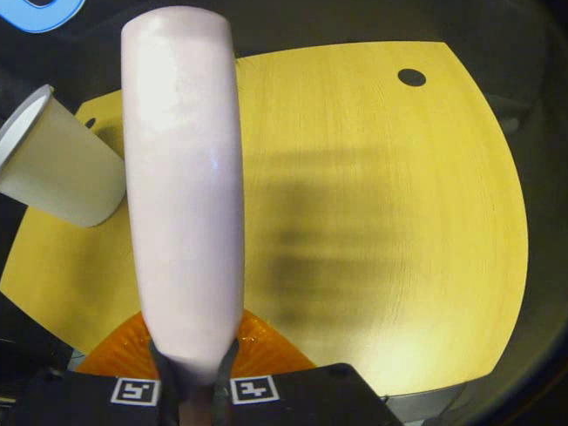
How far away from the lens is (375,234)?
0.356m

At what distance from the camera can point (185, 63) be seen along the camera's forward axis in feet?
0.236

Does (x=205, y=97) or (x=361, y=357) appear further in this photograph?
(x=361, y=357)

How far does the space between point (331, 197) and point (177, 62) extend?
0.335m

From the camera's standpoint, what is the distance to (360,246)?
13.98 inches

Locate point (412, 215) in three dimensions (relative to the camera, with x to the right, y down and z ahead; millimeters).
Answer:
(177, 8, 349)

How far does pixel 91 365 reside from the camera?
6.6 centimetres

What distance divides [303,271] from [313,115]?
0.286m

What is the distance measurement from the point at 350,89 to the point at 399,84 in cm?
10.1

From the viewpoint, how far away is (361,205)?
375mm

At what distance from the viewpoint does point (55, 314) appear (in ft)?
1.277

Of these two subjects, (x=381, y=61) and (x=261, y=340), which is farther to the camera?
(x=381, y=61)

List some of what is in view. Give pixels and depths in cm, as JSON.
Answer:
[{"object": "broom", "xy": [183, 183], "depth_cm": 8.0}, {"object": "white garbage bin", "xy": [52, 161], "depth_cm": 29.4}, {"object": "desk", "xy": [392, 218], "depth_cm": 35.7}]

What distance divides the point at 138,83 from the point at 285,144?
0.382 m

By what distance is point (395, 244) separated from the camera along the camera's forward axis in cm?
34.2

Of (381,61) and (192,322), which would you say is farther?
(381,61)

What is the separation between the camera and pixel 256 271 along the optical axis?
1.220 feet

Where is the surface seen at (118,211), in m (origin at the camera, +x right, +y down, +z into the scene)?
(-0.311, 0.000, 0.462)
